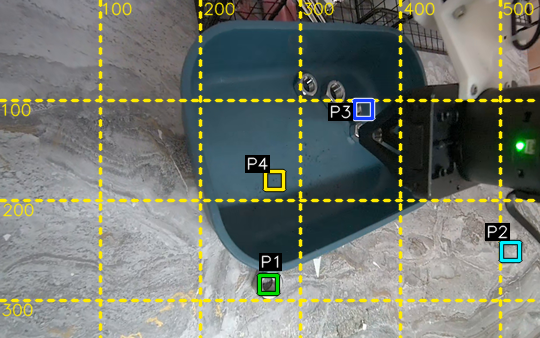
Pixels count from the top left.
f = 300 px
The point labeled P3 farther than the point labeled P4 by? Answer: about 5.2 centimetres
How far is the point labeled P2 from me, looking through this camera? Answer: about 45.8 centimetres
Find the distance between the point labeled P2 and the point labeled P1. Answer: about 45.3 centimetres
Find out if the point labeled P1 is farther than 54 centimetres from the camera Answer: no
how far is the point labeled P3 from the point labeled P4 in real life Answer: about 13.4 centimetres
